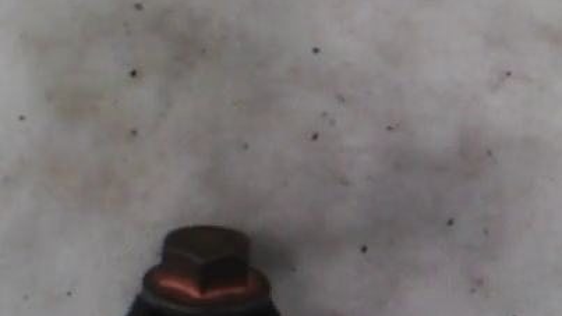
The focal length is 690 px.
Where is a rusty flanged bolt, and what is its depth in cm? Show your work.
Location: (204, 276)
Opposite edges: (149, 270), (255, 270)
Size in pixels = 255 - 149 = 106 px
Actual size ≈ 1.7 cm
Distance = focal length · actual size / size in pixels = 690 · 1.7 / 106 = 11.1 cm
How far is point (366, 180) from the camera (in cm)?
11.6
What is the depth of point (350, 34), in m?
0.11
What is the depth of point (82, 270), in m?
0.12
